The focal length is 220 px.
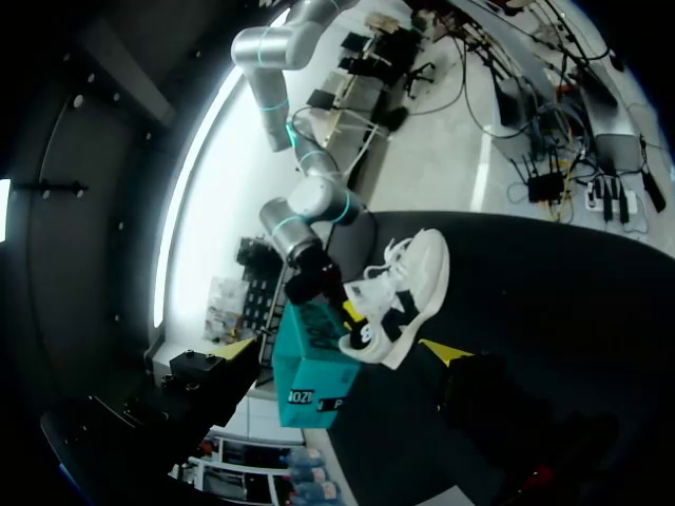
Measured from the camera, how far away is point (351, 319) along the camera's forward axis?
401 millimetres

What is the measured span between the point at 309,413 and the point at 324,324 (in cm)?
28.9

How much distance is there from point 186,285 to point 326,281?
135.44 inches

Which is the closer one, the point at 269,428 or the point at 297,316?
the point at 297,316

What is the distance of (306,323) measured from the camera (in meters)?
0.654

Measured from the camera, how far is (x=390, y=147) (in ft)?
8.306

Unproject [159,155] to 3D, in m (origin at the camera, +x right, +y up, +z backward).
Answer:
(-2.508, 1.453, -2.122)

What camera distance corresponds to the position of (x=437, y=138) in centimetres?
167.2

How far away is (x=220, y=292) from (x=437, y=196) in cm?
305.0

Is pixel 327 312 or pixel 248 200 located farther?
pixel 248 200

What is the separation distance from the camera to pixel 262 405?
107.54 inches

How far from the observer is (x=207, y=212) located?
2788 mm

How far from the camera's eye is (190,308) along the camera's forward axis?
2977 mm

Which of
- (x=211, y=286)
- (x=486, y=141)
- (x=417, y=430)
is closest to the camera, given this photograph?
(x=417, y=430)

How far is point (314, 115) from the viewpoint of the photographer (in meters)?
2.909

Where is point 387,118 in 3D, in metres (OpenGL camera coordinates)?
(0.664, 1.886, -2.518)

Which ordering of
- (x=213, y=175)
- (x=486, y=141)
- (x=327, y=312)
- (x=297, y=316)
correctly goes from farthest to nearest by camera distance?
(x=213, y=175) > (x=486, y=141) > (x=327, y=312) > (x=297, y=316)

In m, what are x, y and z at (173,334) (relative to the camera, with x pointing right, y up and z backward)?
(-2.891, -1.335, -2.959)

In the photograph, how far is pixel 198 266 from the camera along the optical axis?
2.900 metres

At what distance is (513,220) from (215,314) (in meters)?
3.727

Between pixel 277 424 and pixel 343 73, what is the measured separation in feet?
18.577

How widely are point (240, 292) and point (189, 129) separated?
252.4 cm

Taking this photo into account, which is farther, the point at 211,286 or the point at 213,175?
the point at 211,286
